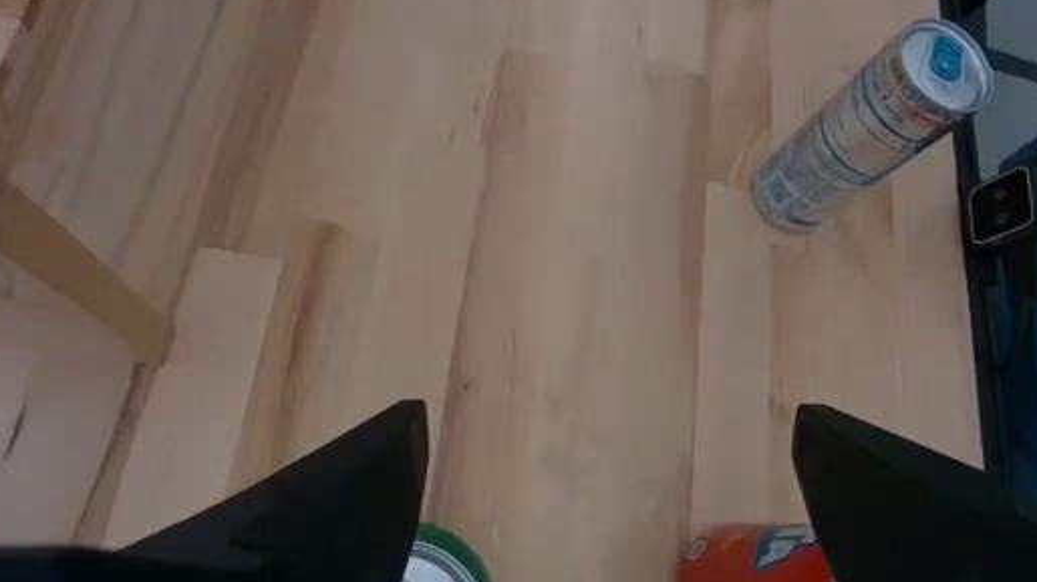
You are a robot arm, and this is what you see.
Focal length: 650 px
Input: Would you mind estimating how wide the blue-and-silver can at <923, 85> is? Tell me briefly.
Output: Maybe 5 centimetres.
